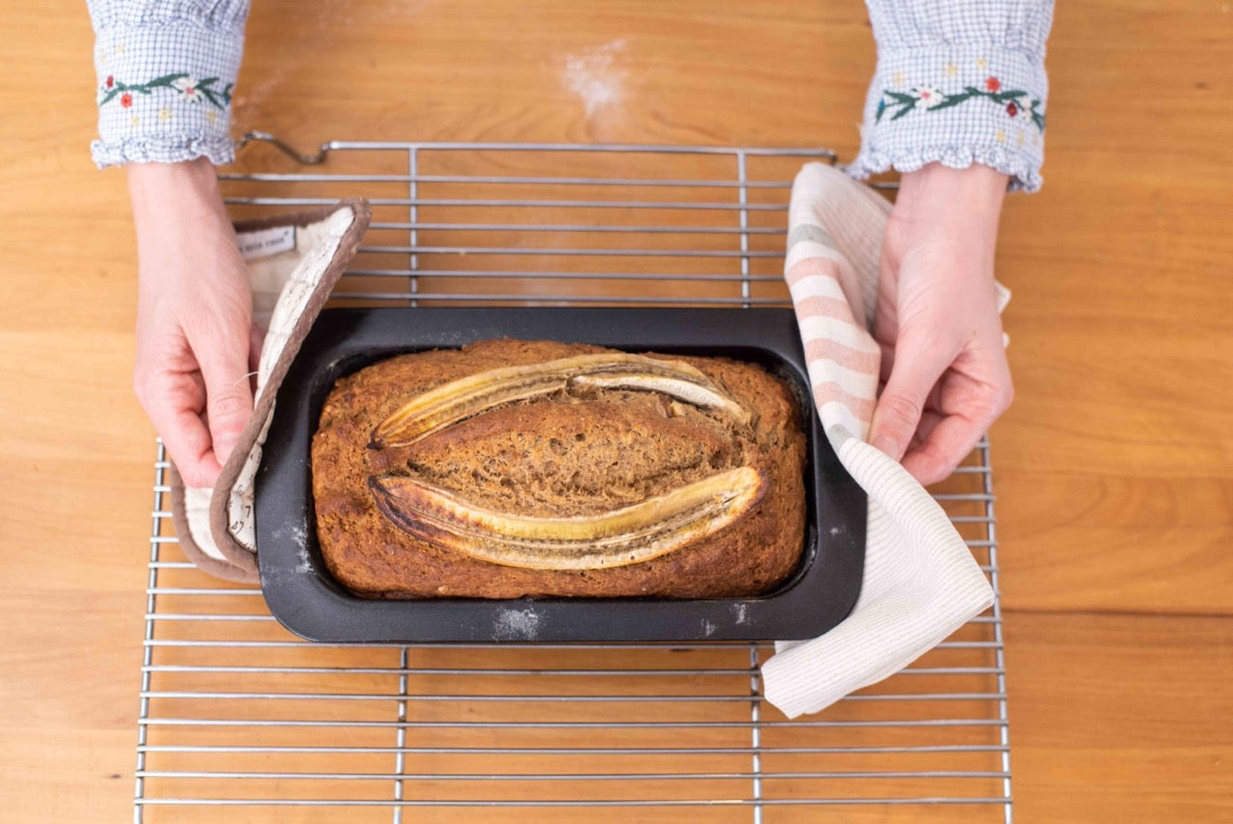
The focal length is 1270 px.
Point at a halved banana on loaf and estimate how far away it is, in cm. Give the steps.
Location: (568, 533)
Edge pixels: (391, 522), (765, 492)
Apparent size = √((765 - 391)² + (522 - 492)²) = 375 px
True size ≈ 16.6 cm
Depth = focal length · true size / apparent size = 1270 · 16.6 / 375 = 56.2 cm
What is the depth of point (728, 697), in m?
0.652
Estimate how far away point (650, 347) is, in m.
0.610
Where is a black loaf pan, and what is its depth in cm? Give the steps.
Location: (542, 620)
Edge pixels: (256, 476), (863, 506)
Apparent size = √((863 - 256)² + (506 - 476)²) = 608 px
True size ≈ 28.2 cm
Depth = focal length · true size / apparent size = 1270 · 28.2 / 608 = 58.9 cm
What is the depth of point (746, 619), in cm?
58.4
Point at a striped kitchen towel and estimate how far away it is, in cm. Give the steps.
Location: (901, 508)
Edge pixels: (831, 168), (885, 677)
Apparent size = √((885 - 831)² + (677 - 168)²) = 512 px
True size ≈ 24.1 cm
Depth = focal length · true size / apparent size = 1270 · 24.1 / 512 = 59.8 cm
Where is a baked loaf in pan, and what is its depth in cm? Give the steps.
Location: (560, 476)
Edge pixels: (312, 472), (800, 476)
Apparent size = √((800 - 312)² + (476 - 472)²) = 488 px
True size ≈ 22.1 cm
Depth = focal length · true size / apparent size = 1270 · 22.1 / 488 = 57.5 cm
